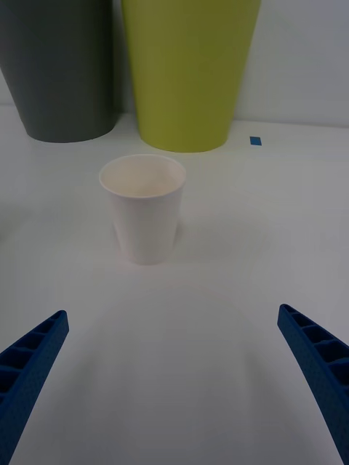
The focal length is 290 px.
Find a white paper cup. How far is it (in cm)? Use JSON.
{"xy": [145, 200], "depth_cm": 20.7}
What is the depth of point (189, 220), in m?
0.321
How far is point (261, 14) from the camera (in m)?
0.467
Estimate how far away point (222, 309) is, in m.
0.232
